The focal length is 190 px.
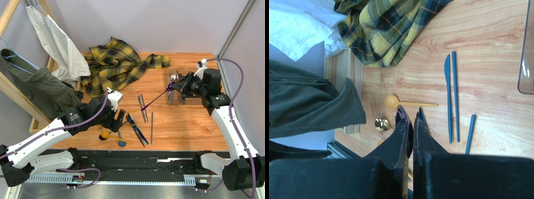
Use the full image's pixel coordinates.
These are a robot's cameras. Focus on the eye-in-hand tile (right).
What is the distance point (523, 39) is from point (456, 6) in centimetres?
16.2

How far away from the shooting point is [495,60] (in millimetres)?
332

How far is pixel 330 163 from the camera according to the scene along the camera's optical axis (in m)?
0.035

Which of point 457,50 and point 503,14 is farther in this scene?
point 457,50

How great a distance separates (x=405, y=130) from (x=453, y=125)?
300 millimetres

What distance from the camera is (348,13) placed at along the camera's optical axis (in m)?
0.585

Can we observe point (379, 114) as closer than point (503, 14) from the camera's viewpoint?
No

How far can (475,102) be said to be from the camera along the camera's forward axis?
14.13 inches

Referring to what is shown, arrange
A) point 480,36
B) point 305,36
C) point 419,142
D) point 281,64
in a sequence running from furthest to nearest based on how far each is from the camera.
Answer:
point 281,64
point 305,36
point 480,36
point 419,142

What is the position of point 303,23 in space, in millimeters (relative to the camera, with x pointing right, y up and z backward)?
(-241, 188, -480)

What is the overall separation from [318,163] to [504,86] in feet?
1.134

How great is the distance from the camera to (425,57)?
45.9cm

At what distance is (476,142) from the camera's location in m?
0.354

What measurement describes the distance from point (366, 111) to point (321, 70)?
33.1 cm

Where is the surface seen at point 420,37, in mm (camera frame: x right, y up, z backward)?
(47, 156, -476)

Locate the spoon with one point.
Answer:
(403, 116)

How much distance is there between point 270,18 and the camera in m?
0.453

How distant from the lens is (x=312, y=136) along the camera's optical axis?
0.851 m
